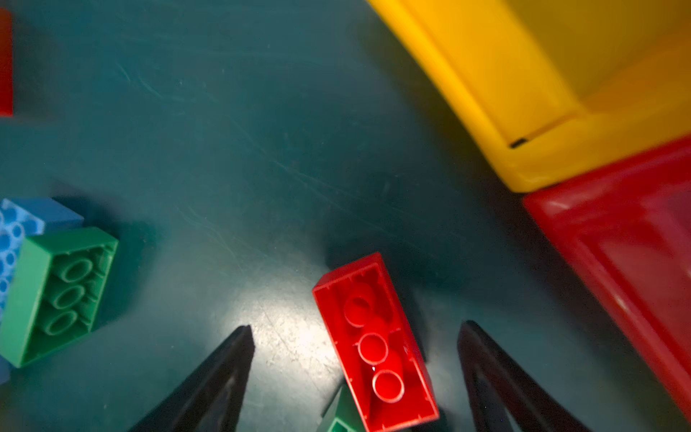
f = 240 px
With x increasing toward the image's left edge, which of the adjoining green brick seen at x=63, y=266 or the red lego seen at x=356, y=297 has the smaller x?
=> The red lego.
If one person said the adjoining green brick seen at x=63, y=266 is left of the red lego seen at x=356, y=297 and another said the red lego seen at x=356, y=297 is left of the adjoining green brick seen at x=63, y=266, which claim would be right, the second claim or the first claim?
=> The first claim.
